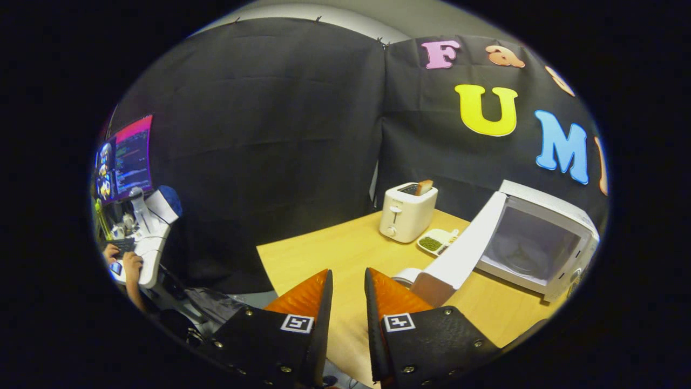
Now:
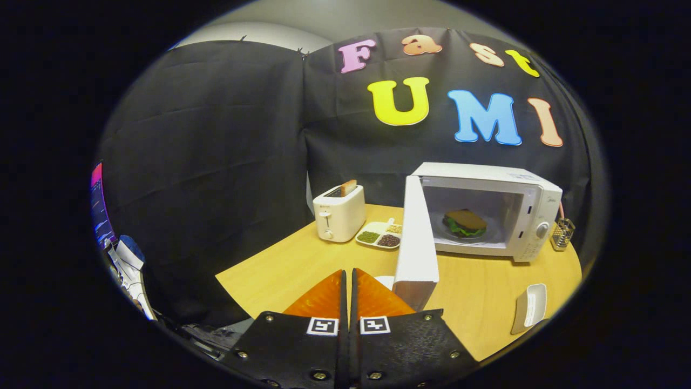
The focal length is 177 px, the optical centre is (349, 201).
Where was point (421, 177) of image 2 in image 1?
[508, 196]
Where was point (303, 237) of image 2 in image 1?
[361, 227]
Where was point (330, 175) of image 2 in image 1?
[402, 169]
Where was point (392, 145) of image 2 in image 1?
[472, 152]
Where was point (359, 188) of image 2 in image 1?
[434, 190]
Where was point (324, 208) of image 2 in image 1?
[396, 203]
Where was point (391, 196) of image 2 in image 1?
[458, 206]
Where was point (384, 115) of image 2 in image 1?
[469, 120]
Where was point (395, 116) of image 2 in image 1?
[481, 124]
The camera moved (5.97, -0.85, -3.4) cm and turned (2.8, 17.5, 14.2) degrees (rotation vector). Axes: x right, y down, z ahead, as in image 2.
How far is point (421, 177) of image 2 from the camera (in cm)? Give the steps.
In image 1: (508, 196)
Lens distortion: too large to triangulate
Depth ≈ 40.6 cm
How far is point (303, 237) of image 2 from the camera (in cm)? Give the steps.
In image 1: (361, 227)
Lens distortion: too large to triangulate
Depth ≈ 63.1 cm
